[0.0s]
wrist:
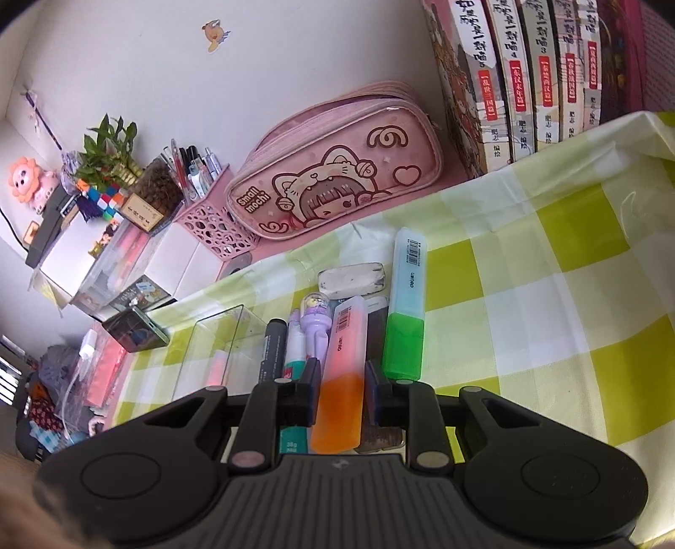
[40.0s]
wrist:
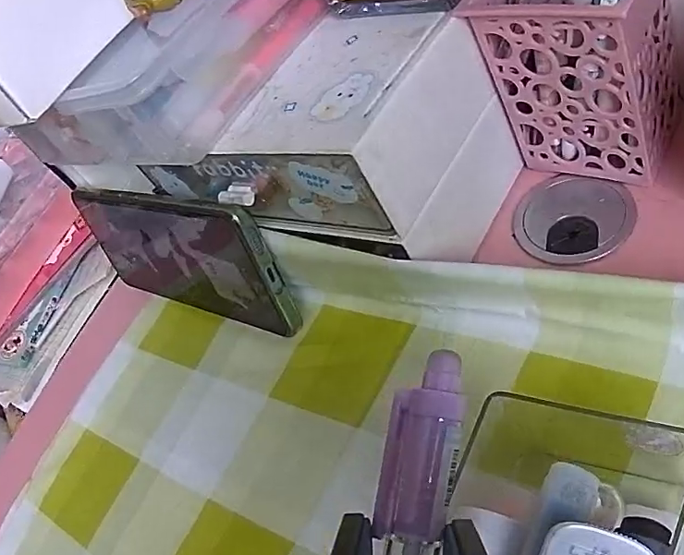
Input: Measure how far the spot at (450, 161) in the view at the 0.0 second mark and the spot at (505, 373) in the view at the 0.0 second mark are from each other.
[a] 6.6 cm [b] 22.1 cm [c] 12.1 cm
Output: b
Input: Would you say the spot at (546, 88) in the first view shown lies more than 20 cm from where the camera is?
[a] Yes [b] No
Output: b
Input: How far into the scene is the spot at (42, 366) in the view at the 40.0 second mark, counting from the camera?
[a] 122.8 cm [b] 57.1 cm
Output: b
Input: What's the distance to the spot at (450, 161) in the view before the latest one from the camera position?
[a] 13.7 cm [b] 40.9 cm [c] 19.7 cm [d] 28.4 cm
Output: d
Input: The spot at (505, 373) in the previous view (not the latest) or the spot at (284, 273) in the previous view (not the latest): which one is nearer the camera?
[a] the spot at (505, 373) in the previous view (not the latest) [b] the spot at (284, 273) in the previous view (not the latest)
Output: a
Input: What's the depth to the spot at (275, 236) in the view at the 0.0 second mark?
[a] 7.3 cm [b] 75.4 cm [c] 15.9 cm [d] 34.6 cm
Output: d
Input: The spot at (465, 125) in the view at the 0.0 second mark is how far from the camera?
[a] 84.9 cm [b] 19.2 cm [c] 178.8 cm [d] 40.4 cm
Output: b
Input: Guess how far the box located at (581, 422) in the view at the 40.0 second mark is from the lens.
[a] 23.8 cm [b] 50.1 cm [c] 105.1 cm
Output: a
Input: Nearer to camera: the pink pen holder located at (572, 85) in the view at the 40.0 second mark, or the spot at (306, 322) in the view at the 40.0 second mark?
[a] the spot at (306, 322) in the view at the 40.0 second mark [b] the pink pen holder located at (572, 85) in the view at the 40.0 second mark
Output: b
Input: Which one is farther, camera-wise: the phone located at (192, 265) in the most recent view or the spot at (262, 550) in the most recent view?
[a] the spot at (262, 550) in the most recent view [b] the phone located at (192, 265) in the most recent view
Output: b
